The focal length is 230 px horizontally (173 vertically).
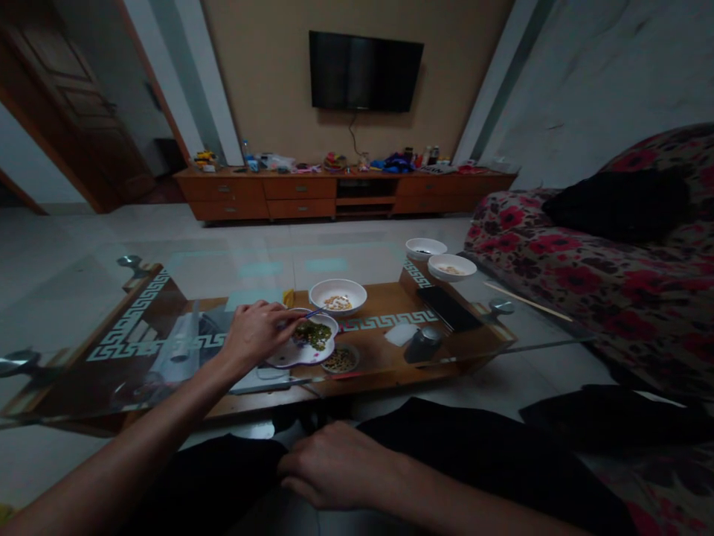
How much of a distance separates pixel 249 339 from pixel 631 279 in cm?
116.7

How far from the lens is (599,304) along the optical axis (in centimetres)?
88.0

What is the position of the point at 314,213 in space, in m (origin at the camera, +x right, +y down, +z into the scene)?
(-0.345, -0.587, 1.876)

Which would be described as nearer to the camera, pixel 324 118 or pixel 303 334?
pixel 303 334

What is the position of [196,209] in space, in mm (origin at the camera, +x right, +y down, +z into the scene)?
(-1124, -539, 1565)

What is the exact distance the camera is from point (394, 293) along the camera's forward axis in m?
1.007

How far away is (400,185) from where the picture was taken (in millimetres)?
1824

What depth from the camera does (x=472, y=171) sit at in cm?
202.5

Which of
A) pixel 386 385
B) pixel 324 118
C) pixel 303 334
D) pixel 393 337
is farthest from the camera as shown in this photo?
pixel 324 118

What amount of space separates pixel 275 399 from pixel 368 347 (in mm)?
322

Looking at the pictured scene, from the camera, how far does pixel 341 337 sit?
776mm

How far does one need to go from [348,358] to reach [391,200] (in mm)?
1674

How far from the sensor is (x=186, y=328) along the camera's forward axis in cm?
76.9

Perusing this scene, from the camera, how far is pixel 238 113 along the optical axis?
1603 mm

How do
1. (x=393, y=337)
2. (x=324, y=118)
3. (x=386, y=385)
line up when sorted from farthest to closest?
(x=324, y=118)
(x=393, y=337)
(x=386, y=385)

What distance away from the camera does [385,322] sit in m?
0.489

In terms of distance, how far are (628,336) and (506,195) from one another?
2.875 feet

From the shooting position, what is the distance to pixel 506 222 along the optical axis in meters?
1.158

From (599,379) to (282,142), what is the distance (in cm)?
251.2

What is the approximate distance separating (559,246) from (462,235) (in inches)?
59.35

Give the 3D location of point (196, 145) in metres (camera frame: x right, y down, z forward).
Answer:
(-1.134, -1.146, 1.588)

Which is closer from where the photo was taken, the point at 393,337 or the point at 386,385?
the point at 386,385
